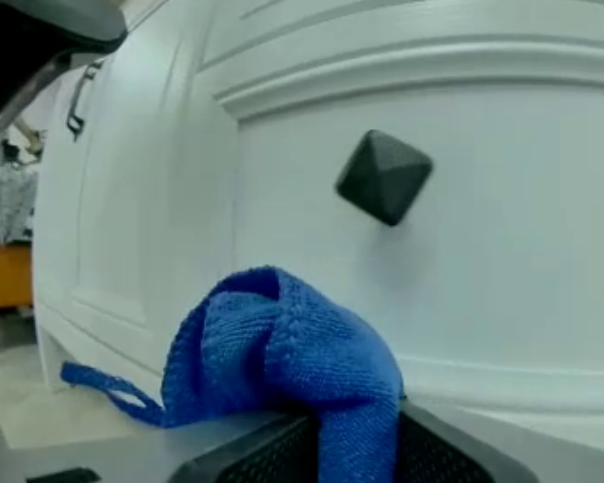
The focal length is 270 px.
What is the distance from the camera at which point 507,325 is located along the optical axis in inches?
3.20

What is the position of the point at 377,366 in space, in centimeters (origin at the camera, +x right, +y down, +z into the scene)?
(2.3, 4.1, 7.8)

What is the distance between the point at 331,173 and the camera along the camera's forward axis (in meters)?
0.13

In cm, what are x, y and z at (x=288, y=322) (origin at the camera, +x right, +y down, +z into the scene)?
(-0.4, 2.4, 7.8)

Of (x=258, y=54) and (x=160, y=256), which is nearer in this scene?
(x=258, y=54)

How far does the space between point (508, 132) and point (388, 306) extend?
90 mm

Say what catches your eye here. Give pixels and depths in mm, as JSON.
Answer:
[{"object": "cloth", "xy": [290, 347], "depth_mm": 75}]

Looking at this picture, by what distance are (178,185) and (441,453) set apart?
0.20m

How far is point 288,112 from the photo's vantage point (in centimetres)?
14.3

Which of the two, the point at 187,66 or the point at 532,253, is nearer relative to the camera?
the point at 532,253

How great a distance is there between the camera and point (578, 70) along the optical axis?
65mm

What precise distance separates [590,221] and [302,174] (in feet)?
0.42

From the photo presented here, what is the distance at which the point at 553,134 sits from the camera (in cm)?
7.5

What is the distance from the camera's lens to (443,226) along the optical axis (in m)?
0.10

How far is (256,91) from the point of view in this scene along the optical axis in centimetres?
15.1

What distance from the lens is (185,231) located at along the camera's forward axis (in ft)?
0.58

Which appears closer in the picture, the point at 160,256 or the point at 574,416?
the point at 574,416

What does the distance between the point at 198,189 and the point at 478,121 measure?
15.9cm
